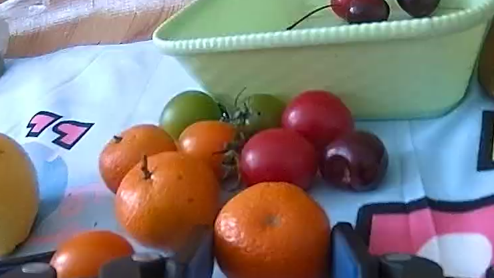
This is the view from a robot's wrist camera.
<question>After a vertical flip of this frame, where would the pale green bowl at pixel column 349, row 65 appear: right or left?
1. left 2. right</question>
<answer>2</answer>
<question>If the image were flipped so that up becomes down, which side of the dark cherry at pixel column 353, row 160 would the tangerine at pixel column 273, row 240 be on, left or right?
1. left 2. right</question>
<answer>1</answer>
<question>Sweeping the gripper from the image's left edge toward its right edge, which object does it meet first, the dark cherry at pixel column 353, row 160 or the tangerine at pixel column 273, row 240?
1. the tangerine 2. the dark cherry</question>
<answer>1</answer>
